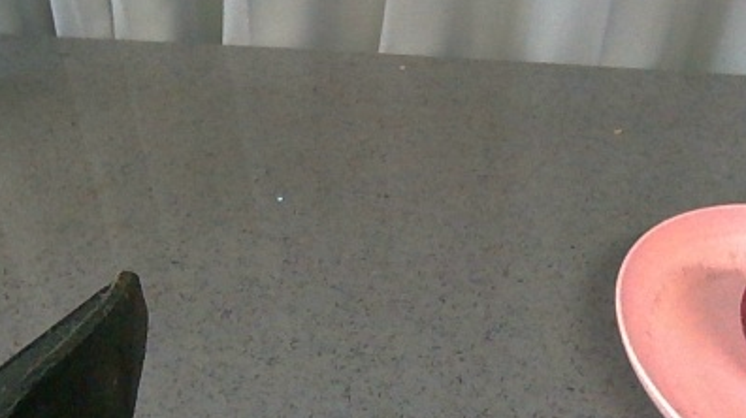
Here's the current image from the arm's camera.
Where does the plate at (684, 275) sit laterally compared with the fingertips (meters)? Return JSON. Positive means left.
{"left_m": -0.182}
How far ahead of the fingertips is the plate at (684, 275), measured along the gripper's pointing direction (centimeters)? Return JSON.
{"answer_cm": 27.7}
